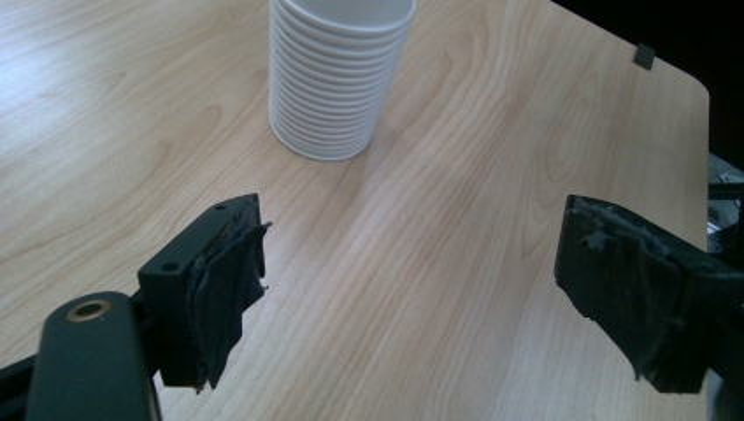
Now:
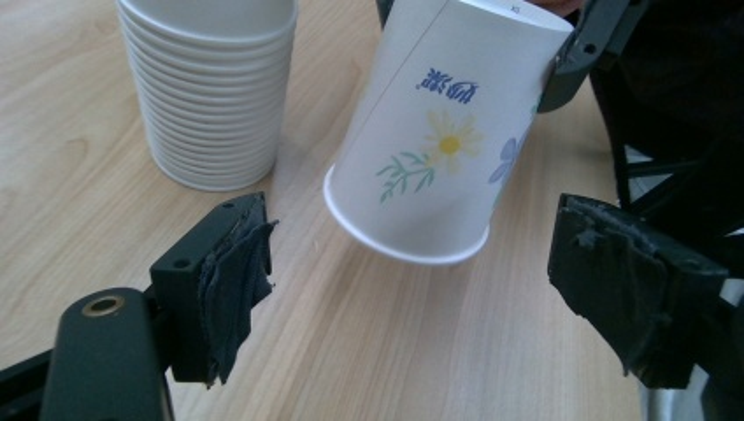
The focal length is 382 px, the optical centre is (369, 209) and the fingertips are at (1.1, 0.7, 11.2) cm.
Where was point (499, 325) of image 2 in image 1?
[566, 311]
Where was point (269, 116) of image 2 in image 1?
[375, 98]
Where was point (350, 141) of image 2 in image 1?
[437, 127]
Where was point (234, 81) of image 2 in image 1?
[354, 64]
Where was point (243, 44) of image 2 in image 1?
[367, 33]
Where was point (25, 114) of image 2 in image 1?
[176, 83]
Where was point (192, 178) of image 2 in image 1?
[302, 146]
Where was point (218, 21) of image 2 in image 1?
[351, 12]
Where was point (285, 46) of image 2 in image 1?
[400, 37]
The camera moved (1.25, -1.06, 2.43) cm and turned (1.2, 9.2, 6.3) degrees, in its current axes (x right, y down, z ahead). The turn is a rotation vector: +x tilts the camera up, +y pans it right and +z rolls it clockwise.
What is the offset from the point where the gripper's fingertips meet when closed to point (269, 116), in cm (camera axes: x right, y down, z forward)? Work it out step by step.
Same point in image 1: (375, 98)
Lens distortion: small
Without the rotation = (375, 98) rotated by (-1.2, -9.2, -6.3) degrees = (302, 109)
Shift in x = 302 − 269 = 33 px
Pixels from centre = 302 − 369 = -67 px
Depth = (focal length × move right − pixels from centre × move ahead) ÷ shift = (382 × 1.25 − (-67) × 2.43) ÷ 33 = (477.5 − (-162.81)) ÷ 33 = 640.31 ÷ 33 = 19.4 cm
Right of the camera = (x − centre x) × depth ÷ focal length = (269 − 369) × 19.4 ÷ 382 = -5.1 cm
Down from the camera = (y − centre y) × depth ÷ focal length = (116 − 209) × 19.4 ÷ 382 = -4.7 cm
From the fingertips = (right, down, depth) − fingertips = (-5.1, -4.7, 19.4) − (1.1, 0.7, 11.2) = (-6.2, -5.4, 8.2) cm
Between the fingers? no
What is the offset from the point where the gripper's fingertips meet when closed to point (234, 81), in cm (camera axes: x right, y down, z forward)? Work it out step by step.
Same point in image 1: (354, 64)
Lens distortion: small
Without the rotation = (354, 64) rotated by (-1.2, -9.2, -6.3) degrees = (276, 76)
Shift in x = 276 − 234 = 42 px
Pixels from centre = 276 − 369 = -93 px
Depth = (focal length × move right − pixels from centre × move ahead) ÷ shift = (382 × 1.25 − (-93) × 2.43) ÷ 42 = (477.5 − (-225.99)) ÷ 42 = 703.49 ÷ 42 = 16.7 cm
Right of the camera = (x − centre x) × depth ÷ focal length = (234 − 369) × 16.7 ÷ 382 = -5.9 cm
Down from the camera = (y − centre y) × depth ÷ focal length = (81 − 209) × 16.7 ÷ 382 = -5.6 cm
From the fingertips = (right, down, depth) − fingertips = (-5.9, -5.6, 16.7) − (1.1, 0.7, 11.2) = (-7.0, -6.3, 5.5) cm
Between the fingers? no
